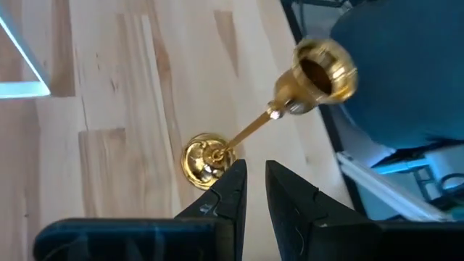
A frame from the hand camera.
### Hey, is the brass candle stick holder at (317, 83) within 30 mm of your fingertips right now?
nope

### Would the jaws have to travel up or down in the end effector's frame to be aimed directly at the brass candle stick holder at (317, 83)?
up

